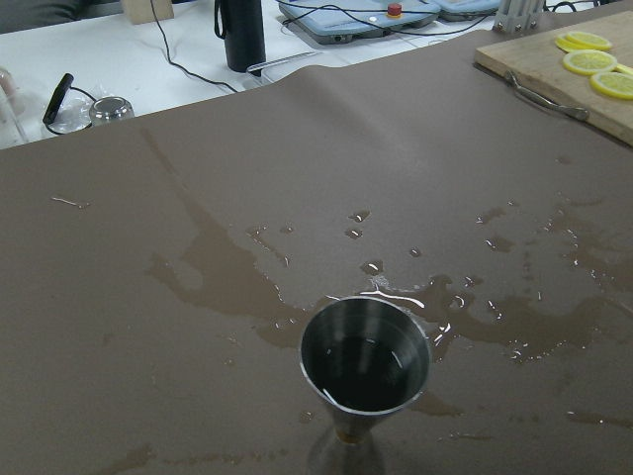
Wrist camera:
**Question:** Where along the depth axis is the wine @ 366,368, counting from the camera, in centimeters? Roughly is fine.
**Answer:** 19 centimeters

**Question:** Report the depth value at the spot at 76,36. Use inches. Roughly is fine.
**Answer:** 37 inches

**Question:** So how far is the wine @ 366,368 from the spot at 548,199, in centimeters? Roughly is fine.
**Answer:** 30 centimeters

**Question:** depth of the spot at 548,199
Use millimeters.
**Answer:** 405 millimeters

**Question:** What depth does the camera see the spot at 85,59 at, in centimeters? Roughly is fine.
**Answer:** 86 centimeters

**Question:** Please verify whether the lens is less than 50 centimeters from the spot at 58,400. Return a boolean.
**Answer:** true

